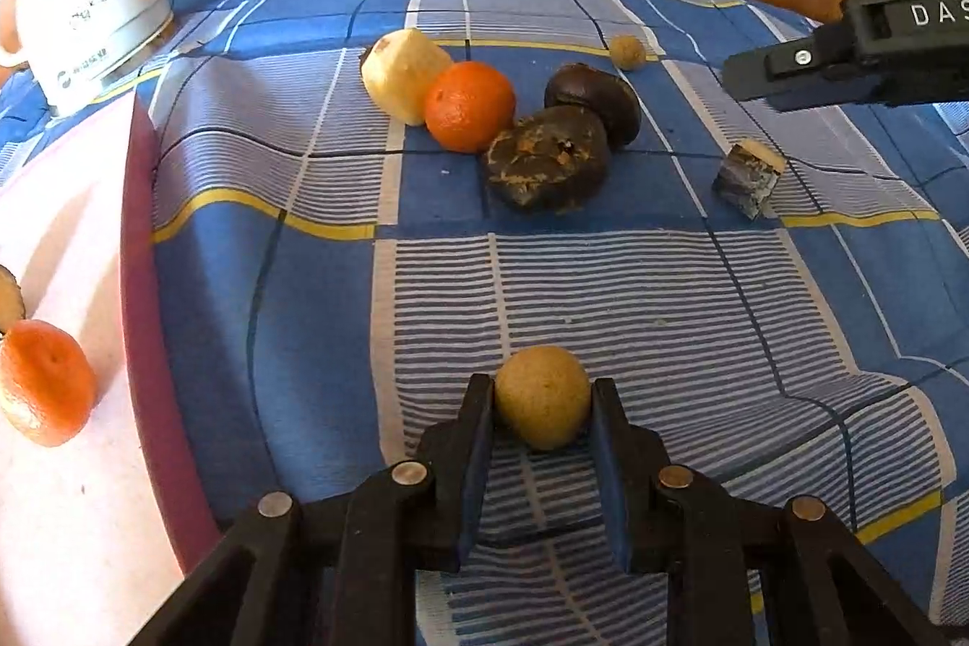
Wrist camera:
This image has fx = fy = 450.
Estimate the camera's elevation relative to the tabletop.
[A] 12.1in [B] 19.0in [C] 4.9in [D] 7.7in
C
